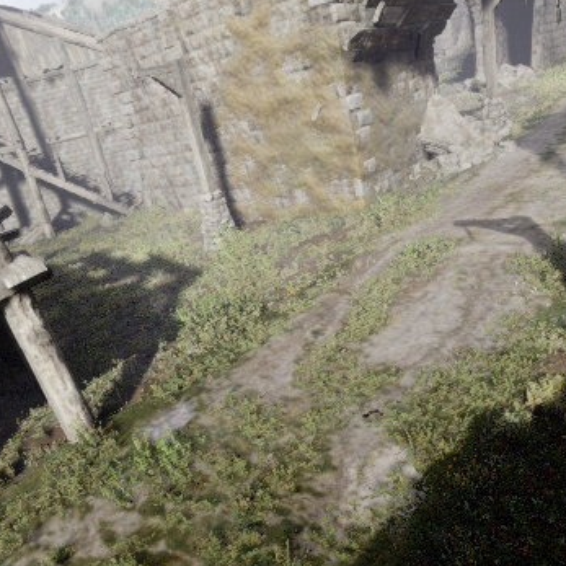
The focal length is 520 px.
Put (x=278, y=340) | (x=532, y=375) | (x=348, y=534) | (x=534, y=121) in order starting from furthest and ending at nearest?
(x=534, y=121)
(x=278, y=340)
(x=532, y=375)
(x=348, y=534)

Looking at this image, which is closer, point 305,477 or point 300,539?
point 300,539

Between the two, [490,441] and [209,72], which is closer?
[490,441]

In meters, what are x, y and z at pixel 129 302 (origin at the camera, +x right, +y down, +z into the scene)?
(-3.88, 0.53, 13.34)

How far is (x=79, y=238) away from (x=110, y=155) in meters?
5.04

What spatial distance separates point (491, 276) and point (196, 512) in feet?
20.3

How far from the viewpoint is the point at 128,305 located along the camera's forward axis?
13.3 meters

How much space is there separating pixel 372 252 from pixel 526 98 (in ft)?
51.5

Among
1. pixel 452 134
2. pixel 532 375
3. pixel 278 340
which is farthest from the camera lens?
pixel 452 134

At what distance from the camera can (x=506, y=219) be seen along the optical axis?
1110cm

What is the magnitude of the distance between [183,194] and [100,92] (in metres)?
9.12

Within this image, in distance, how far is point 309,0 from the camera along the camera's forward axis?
13079 millimetres

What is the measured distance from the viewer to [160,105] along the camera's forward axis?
763 inches

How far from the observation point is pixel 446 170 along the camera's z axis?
16.1 m

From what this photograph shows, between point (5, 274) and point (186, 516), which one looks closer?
point (186, 516)

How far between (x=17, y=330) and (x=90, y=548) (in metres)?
3.09

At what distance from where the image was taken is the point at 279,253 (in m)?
13.4

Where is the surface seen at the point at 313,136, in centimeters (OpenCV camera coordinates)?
(86, -397, 1448)

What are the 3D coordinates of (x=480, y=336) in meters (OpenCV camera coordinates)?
(2.78, 0.77, 7.23)

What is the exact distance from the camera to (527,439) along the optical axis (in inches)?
210

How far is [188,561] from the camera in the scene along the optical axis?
4.76 m

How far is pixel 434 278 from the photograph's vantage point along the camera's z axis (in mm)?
9413

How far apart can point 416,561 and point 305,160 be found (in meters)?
12.1
